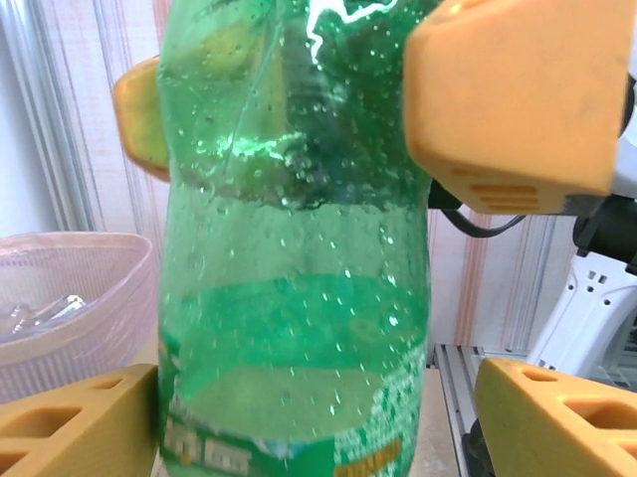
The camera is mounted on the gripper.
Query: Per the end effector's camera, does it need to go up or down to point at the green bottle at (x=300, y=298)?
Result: up
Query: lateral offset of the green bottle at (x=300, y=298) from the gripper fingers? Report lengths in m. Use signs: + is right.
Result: -0.003
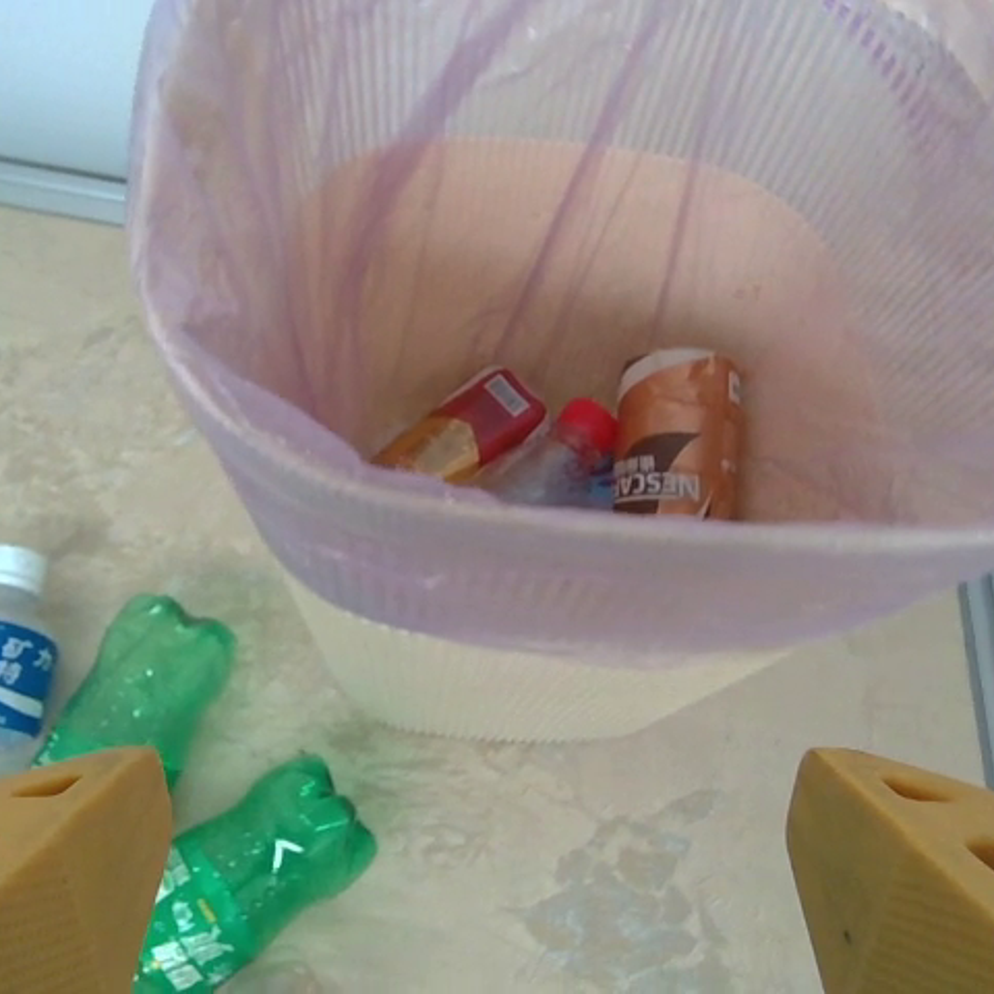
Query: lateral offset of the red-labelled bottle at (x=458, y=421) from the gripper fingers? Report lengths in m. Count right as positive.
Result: -0.013
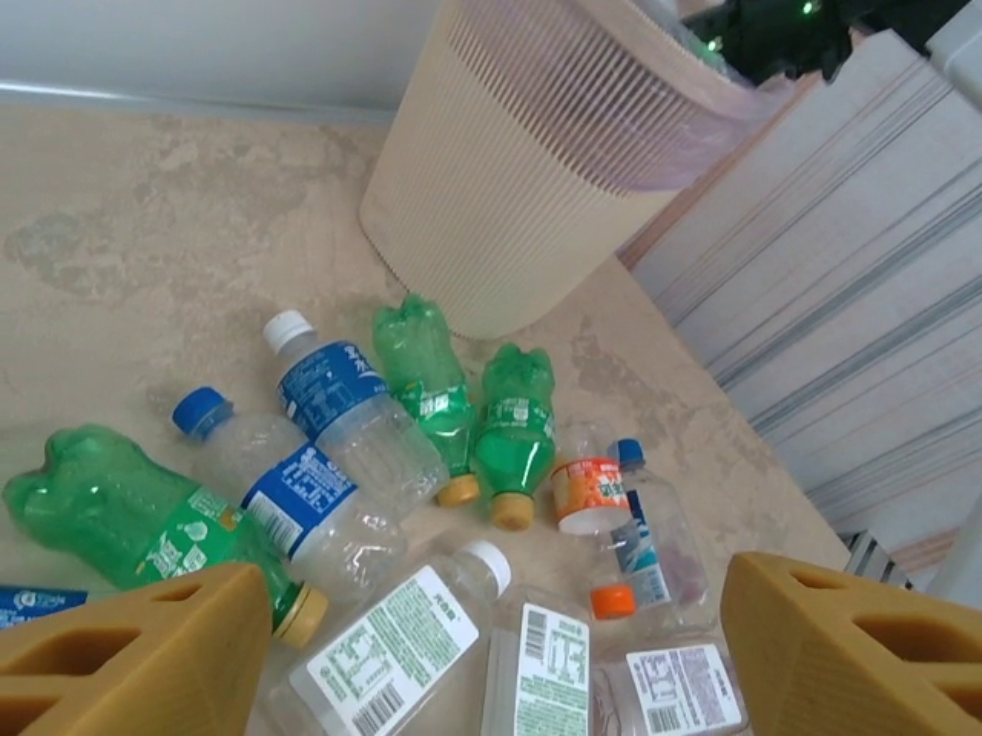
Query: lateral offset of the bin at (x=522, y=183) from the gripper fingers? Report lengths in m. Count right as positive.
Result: 0.024
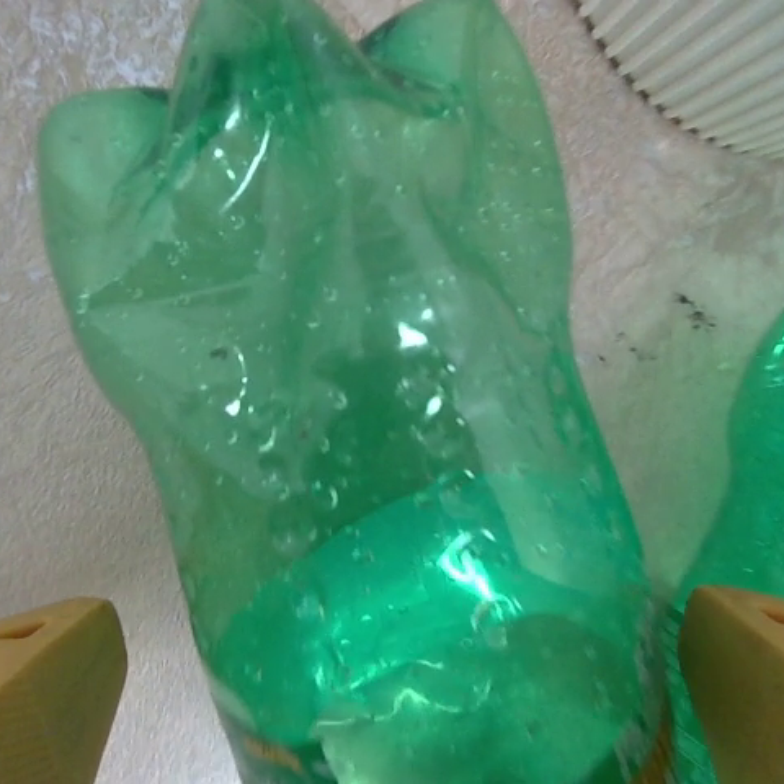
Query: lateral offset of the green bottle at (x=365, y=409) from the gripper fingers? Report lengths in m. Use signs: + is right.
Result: -0.003
